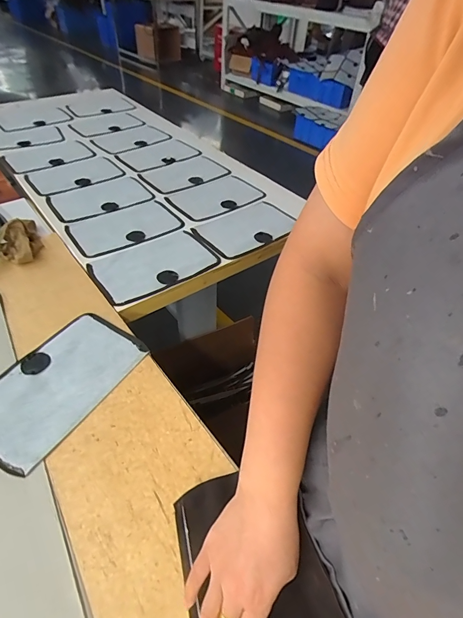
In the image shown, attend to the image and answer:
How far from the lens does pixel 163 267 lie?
2.167 feet

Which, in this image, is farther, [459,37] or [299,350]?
[299,350]

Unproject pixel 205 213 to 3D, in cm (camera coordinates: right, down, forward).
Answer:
(-6.4, -23.5, 87.9)

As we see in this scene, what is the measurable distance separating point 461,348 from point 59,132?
124.6 centimetres

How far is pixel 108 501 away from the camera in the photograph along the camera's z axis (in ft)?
1.271

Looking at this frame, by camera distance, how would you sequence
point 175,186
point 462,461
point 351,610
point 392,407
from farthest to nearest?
point 175,186 → point 351,610 → point 392,407 → point 462,461

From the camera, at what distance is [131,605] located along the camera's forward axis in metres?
0.327

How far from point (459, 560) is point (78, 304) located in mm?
573

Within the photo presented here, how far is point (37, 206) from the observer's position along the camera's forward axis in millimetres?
790

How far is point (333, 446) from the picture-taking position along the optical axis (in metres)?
0.198

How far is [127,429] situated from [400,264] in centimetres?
39.1

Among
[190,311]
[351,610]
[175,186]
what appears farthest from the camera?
[190,311]

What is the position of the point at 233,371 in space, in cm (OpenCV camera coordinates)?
(0.8, 21.6, 123.0)

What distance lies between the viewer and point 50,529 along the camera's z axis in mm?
365

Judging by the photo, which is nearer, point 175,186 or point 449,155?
point 449,155

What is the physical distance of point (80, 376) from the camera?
48.7 cm

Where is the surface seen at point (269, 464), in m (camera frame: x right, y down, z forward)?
(0.031, 0.130, 0.298)

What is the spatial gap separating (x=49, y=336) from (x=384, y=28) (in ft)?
9.051

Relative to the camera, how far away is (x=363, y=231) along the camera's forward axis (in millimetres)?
193

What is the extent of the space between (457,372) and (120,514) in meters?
0.374

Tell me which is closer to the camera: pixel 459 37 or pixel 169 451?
pixel 459 37

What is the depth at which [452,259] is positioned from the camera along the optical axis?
13.6 cm

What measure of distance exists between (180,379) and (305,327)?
89.4 cm
